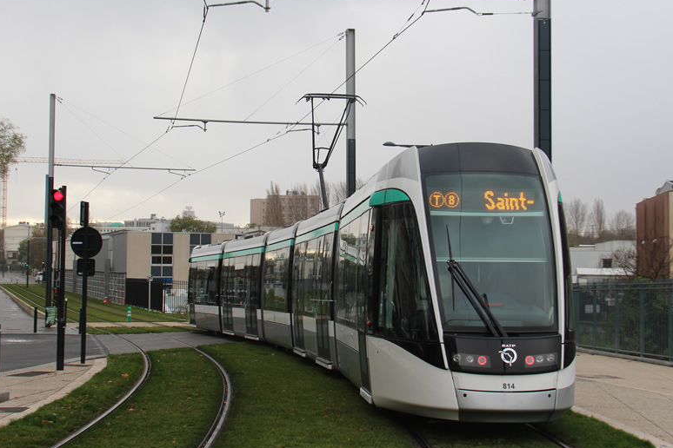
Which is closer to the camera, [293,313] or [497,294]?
[497,294]

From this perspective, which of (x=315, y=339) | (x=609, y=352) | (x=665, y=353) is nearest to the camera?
(x=315, y=339)

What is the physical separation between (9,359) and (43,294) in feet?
162

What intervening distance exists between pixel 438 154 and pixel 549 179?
4.28ft

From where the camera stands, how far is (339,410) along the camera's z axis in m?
10.1

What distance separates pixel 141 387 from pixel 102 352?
24.7 ft

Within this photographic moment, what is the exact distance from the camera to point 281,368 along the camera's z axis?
15.2 metres

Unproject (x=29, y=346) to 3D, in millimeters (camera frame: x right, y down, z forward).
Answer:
(-8888, 3570, 21429)

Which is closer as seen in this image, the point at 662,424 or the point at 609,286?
the point at 662,424

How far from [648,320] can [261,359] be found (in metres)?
9.82

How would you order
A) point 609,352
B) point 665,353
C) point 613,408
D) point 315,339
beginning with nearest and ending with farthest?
point 613,408
point 315,339
point 665,353
point 609,352

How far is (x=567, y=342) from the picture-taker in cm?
804

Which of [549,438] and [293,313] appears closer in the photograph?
[549,438]

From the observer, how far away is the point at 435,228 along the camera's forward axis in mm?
8332

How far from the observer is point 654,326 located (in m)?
18.9

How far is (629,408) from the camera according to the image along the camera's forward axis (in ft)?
34.0

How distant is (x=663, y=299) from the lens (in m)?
18.2

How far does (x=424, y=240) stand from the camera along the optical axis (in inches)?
323

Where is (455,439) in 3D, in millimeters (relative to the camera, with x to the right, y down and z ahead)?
(1286, 2345, 8185)

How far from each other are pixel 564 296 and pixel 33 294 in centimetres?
6235

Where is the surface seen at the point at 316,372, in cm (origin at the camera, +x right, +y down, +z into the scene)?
(-41, 294, 1486)

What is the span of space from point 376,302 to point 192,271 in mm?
19613

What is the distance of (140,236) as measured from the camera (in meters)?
63.7
